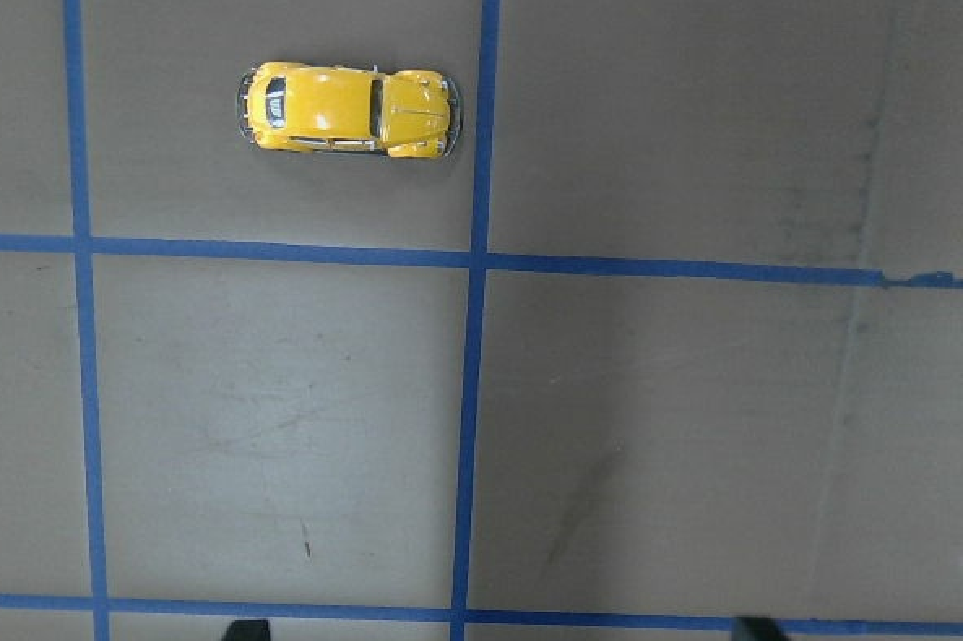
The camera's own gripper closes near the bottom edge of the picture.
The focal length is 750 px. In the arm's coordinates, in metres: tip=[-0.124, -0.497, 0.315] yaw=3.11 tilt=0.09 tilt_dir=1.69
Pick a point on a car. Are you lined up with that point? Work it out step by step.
Car: pixel (304, 107)
Where the gripper would land: (460, 354)
Error right in the picture ≈ -0.085 m
Error up in the picture ≈ 0.145 m
Picture right, in the arm's axes = (cos(yaw), sin(yaw)) = (cos(3.11), sin(3.11)) = (-1.000, 0.032)
Picture up, in the arm's axes = (-sin(yaw), cos(yaw)) = (-0.032, -1.000)
Move = error right * picture right + error up * picture up = -0.085 * (-1.000, 0.032) + 0.145 * (-0.032, -1.000) = (0.080, -0.148) m
Target = tip + move = (-0.124, -0.497) + (0.080, -0.148) = (-0.044, -0.645) m
Length of the move = sqrt(0.080^2 + (-0.148)^2) = 0.168 m
Lined up (within 0.02 m)? 0.168 >= 0.02, so no
